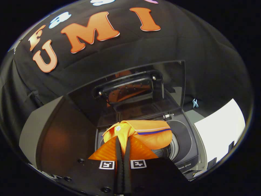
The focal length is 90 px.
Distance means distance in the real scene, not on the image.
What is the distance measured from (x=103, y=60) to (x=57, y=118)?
1.729 ft

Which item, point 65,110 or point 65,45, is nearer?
point 65,110

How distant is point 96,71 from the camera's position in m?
0.601

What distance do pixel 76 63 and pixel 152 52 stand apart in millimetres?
581

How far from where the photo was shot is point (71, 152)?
0.179 meters

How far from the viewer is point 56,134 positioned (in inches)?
6.48

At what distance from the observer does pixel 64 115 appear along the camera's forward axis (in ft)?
0.759

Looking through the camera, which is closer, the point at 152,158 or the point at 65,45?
the point at 152,158

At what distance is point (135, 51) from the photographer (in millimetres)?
542

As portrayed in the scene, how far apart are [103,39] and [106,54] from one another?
136 mm

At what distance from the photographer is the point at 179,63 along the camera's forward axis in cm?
23.4

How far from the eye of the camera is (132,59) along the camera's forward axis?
0.582 metres

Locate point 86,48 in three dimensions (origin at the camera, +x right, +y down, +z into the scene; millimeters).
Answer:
(-298, -405, 457)

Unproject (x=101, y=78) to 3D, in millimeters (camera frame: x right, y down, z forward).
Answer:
(-84, -65, 244)

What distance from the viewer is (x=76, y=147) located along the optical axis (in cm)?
21.2

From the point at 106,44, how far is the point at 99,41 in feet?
0.180

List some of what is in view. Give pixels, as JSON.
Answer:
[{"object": "orange shirt", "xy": [149, 133]}, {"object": "open washer", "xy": [185, 144]}]

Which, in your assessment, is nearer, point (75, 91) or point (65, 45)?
point (75, 91)
